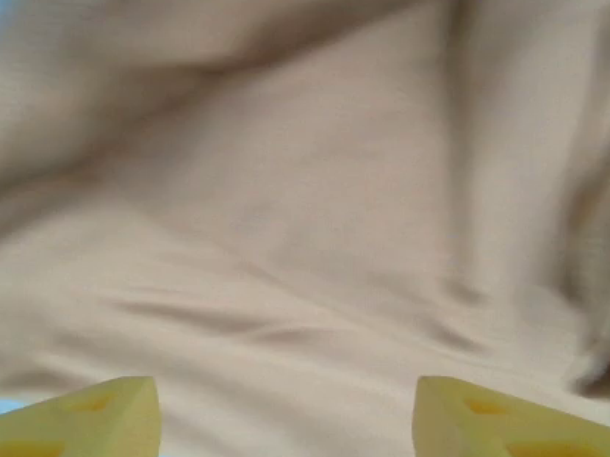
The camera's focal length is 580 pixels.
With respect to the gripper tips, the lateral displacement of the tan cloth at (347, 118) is 15 mm right.
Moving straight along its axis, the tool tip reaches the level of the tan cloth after 63 mm.
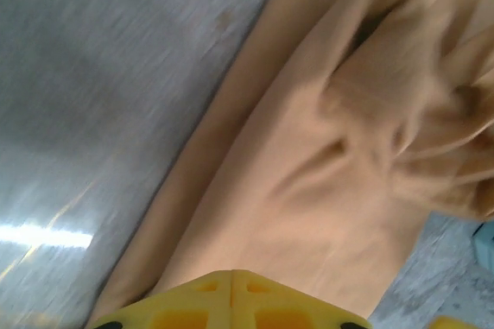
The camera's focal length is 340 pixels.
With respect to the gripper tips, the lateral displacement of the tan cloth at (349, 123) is 44 mm right.
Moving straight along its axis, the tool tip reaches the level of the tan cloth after 51 mm.
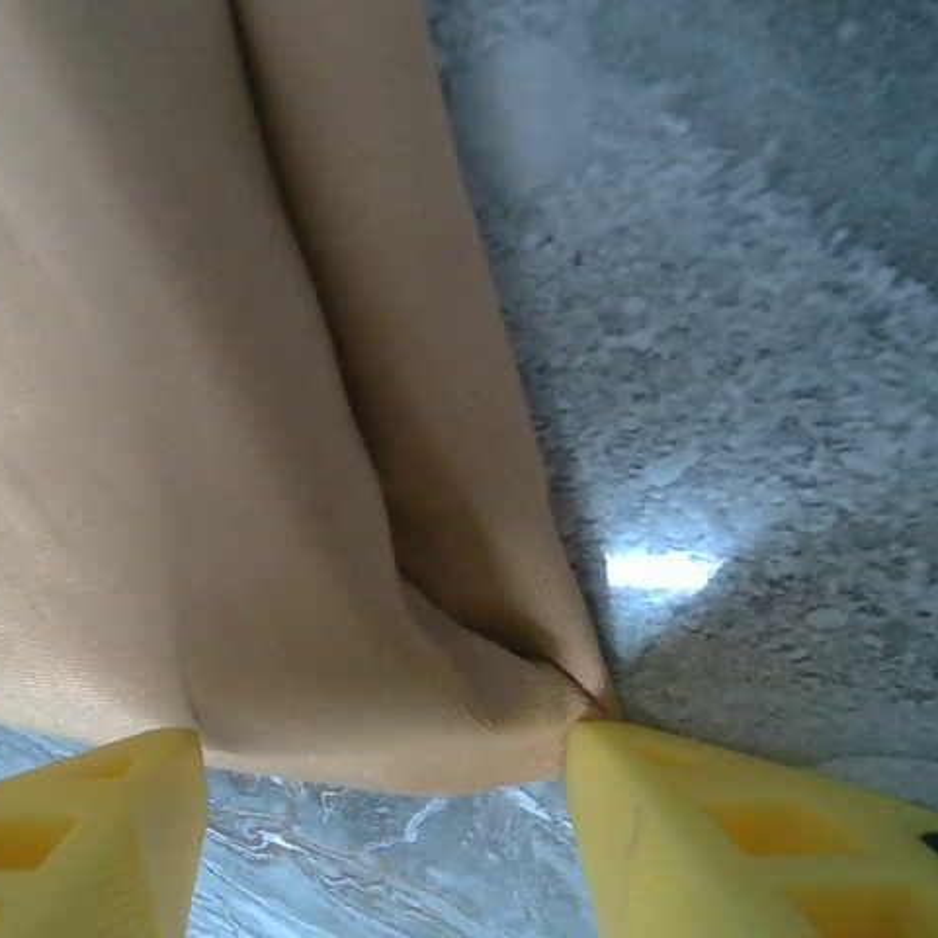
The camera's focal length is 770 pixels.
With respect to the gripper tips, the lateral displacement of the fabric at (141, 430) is 29 mm left.
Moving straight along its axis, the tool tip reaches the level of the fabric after 12 mm.
